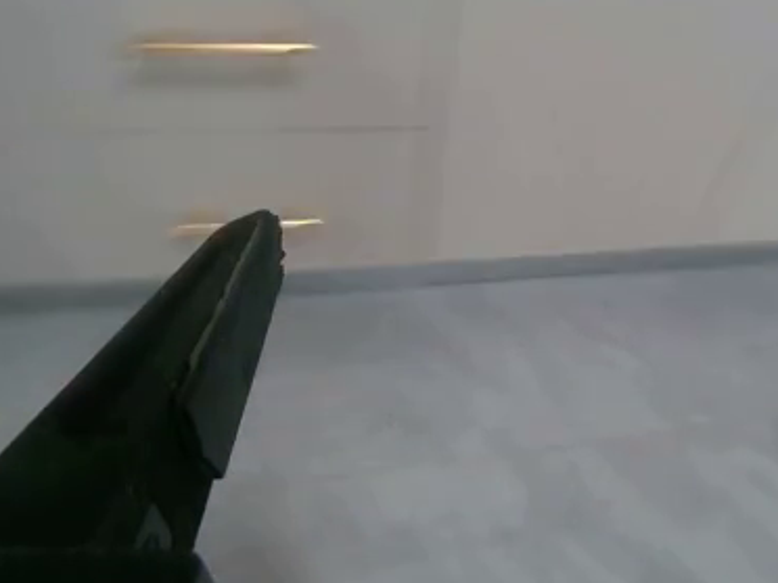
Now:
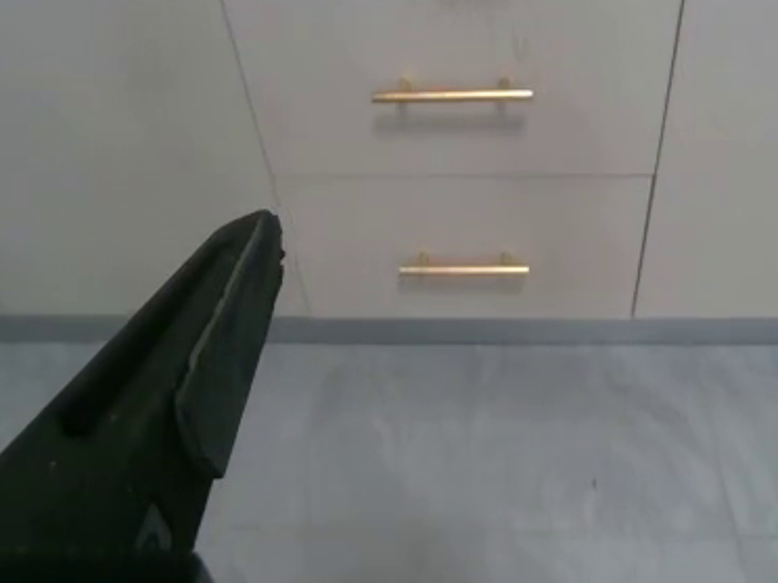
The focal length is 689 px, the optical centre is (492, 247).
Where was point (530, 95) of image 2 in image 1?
[309, 47]
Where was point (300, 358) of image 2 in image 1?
[66, 325]
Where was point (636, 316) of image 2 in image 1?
[420, 260]
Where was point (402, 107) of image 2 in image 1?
[169, 58]
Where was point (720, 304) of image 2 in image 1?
[500, 245]
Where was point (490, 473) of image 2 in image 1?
[286, 423]
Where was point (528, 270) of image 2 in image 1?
[320, 222]
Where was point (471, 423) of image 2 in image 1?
[264, 376]
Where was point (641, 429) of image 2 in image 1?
[431, 366]
